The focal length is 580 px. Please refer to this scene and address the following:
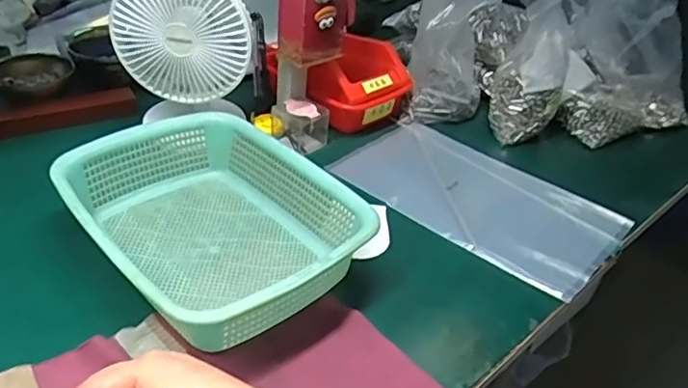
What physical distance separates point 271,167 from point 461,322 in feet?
0.905

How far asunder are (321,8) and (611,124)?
485mm

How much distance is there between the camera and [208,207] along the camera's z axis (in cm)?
65.4

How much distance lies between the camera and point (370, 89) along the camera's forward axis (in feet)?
2.676

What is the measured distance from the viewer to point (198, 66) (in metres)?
0.707

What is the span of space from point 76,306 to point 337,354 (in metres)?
0.274

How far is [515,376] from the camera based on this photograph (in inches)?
36.09

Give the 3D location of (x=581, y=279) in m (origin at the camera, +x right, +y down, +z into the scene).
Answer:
(0.249, 0.089, 0.605)

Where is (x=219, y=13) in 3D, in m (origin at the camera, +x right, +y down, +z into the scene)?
(-0.145, -0.209, 0.670)

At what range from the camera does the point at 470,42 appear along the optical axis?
2.961 ft

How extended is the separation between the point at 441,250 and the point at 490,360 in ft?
0.508

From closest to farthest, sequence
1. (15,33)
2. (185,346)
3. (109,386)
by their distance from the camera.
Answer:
(109,386)
(185,346)
(15,33)

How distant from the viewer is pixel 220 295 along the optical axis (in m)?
0.549

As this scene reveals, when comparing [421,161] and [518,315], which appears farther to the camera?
[421,161]

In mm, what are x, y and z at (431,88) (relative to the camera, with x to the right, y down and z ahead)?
(130, -157, 860)

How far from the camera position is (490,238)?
66.1 centimetres

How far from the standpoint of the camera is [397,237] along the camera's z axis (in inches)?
25.64

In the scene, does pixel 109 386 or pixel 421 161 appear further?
pixel 421 161

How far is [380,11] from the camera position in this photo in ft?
4.812

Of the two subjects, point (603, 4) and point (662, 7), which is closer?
point (662, 7)

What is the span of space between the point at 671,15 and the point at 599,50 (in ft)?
0.510

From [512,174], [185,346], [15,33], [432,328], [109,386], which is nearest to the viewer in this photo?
[109,386]

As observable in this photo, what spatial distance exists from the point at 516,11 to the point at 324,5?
1.341 ft
